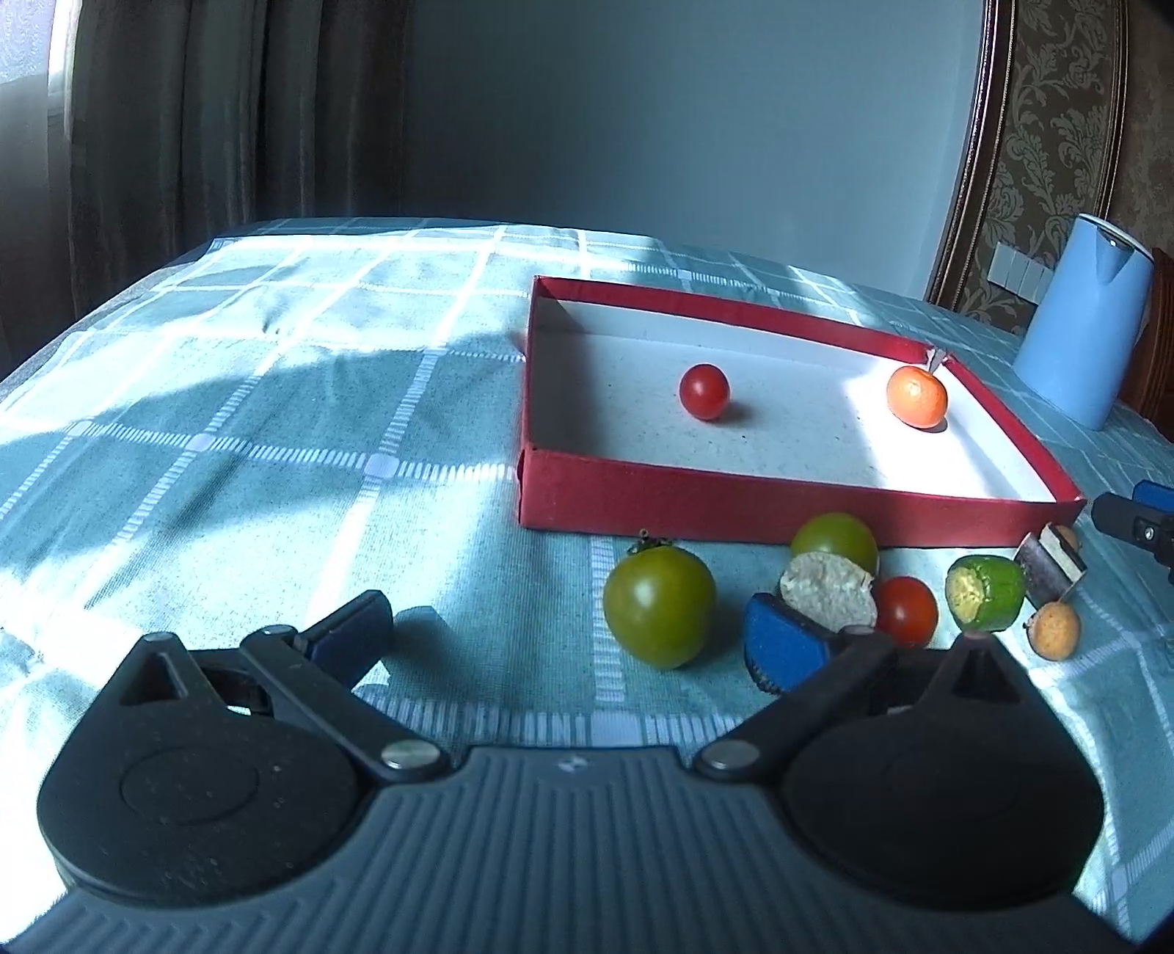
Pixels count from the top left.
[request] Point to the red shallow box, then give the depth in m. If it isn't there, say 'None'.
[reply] (734, 505), 0.189 m
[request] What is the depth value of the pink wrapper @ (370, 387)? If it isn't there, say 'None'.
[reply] None
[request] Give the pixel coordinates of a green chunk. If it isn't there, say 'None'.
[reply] (987, 591)
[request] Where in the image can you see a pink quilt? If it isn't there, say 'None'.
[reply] None
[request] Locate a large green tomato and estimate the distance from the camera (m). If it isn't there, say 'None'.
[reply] (659, 606), 0.143 m
